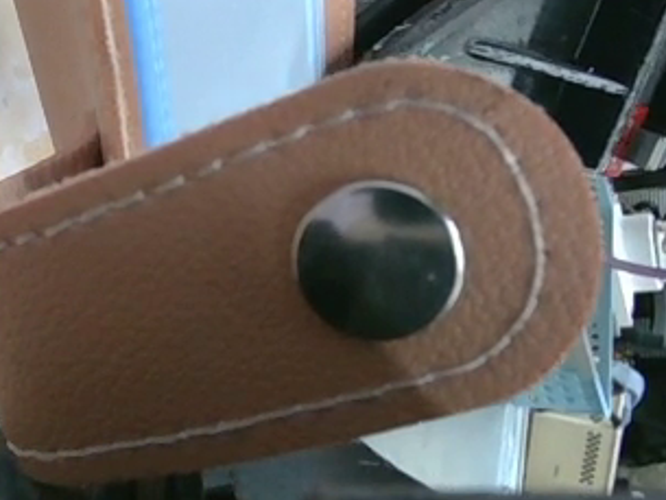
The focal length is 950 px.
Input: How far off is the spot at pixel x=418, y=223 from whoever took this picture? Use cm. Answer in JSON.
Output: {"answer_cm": 6.2}
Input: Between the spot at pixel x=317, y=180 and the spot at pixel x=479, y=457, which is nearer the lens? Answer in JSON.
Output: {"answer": "spot at pixel x=317, y=180"}
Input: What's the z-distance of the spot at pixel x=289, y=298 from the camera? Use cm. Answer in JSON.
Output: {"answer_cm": 6.4}
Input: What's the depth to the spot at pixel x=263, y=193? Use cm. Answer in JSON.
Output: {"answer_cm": 6.3}
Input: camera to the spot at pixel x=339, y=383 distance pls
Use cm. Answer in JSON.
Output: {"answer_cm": 6.6}
